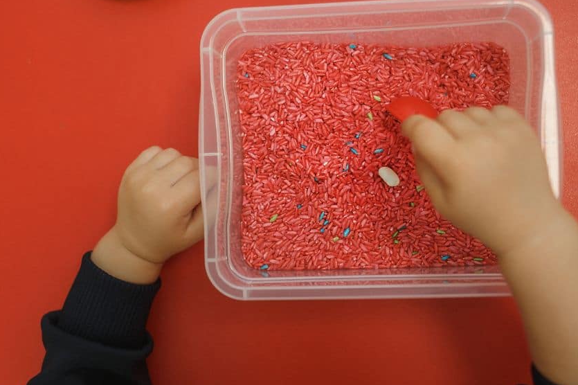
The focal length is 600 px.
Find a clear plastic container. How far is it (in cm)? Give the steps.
Position in the image: (360, 28)
Edges: (207, 221), (545, 11)
Size in the image = √((545 - 207)² + (221 - 11)²) = 398 px
Actual size ≈ 23.5 cm
Depth = focal length × actual size / size in the image = 600 × 23.5 / 398 = 35.4 cm
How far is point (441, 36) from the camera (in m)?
0.367
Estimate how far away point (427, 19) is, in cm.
35.9
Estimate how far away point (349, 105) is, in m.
0.370
